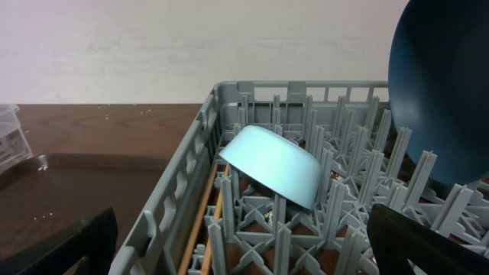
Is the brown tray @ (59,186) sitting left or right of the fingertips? Left, I think.
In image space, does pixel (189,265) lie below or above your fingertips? Pixel (189,265) appears below the fingertips in the photo.
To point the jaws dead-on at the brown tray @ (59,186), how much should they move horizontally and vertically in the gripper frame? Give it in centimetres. Go 27.5 centimetres left and 15.1 centimetres down.
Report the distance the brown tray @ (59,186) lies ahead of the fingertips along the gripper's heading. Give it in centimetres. It's 23.0 centimetres.
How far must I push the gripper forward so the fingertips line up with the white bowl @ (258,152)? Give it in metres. Close to 0.136 metres.
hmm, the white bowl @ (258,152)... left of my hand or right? Confirmed: right.
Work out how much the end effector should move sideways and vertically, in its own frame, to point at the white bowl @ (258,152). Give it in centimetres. Shift 1.5 centimetres right and 4.1 centimetres down.
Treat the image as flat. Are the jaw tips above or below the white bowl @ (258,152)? The jaw tips appear below the white bowl @ (258,152) in the image.
